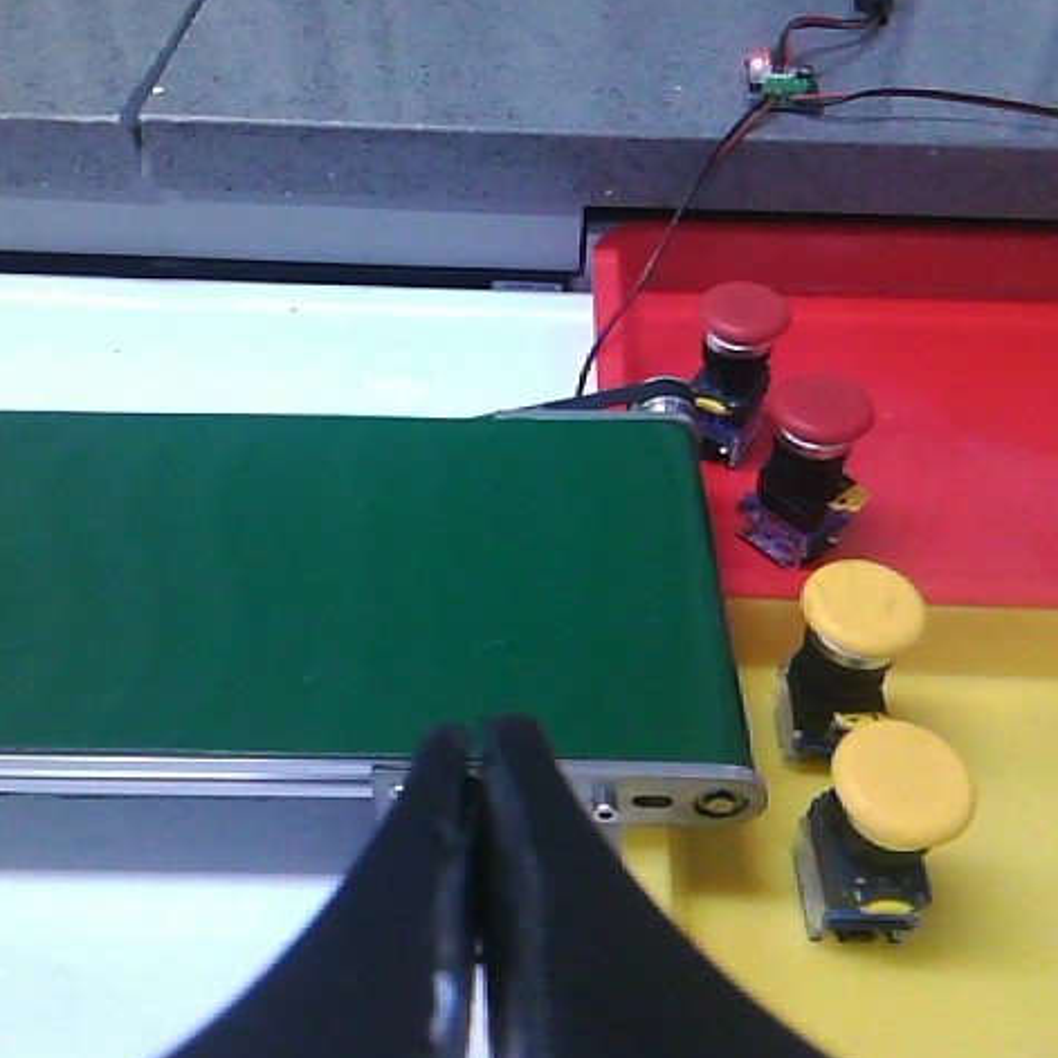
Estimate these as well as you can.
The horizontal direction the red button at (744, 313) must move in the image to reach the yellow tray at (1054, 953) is right.
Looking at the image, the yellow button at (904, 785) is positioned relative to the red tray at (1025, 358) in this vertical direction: down.
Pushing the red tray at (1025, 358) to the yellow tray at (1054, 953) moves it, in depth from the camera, closer
